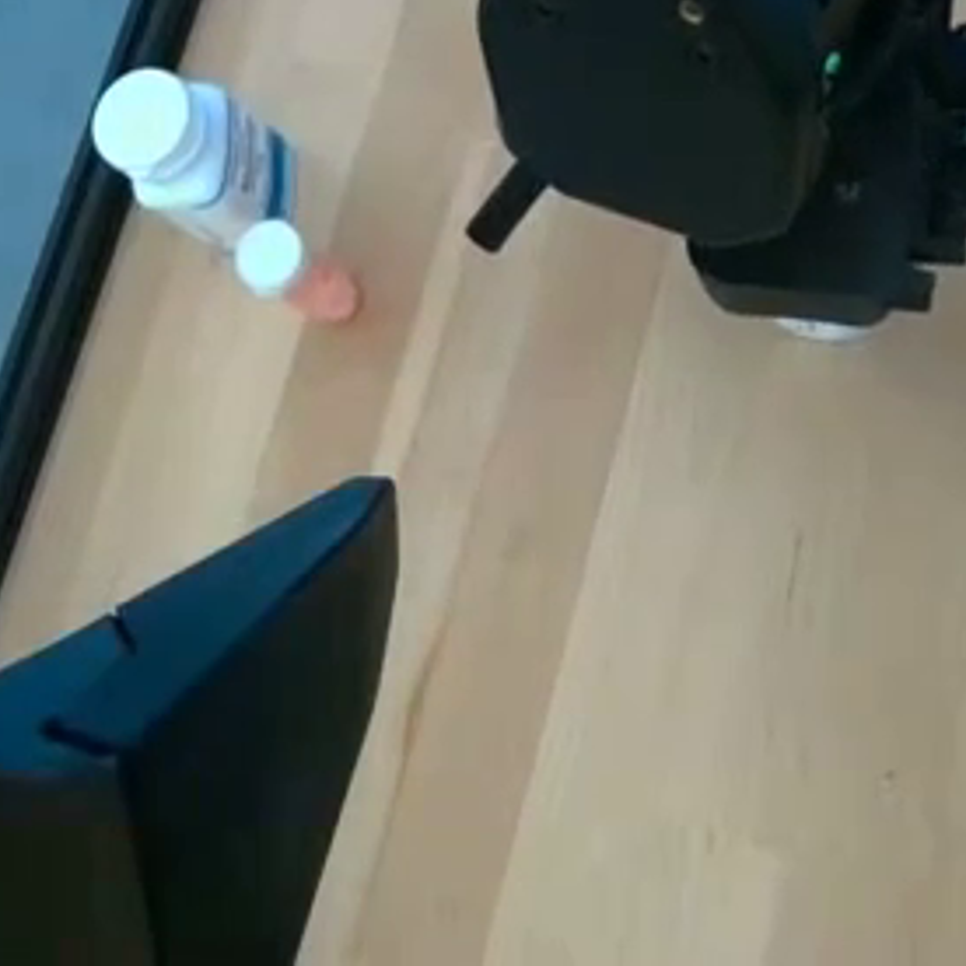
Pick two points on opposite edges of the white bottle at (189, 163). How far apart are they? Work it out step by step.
Real size ≈ 5.0 cm
Edges: (153, 209), (236, 105)
Apparent size = sqrt((236 - 153)^2 + (209 - 105)^2) = 133 px
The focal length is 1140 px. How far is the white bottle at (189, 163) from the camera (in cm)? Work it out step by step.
Depth = focal length * real size / apparent size = 1140 * 5.0 / 133 = 42.9 cm
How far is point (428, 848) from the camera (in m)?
0.411
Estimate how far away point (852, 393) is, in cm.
41.7
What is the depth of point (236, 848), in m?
0.074
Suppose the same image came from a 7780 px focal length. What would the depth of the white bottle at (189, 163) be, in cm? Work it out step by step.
Depth = focal length * real size / apparent size = 7780 * 5.0 / 133 = 292.5 cm
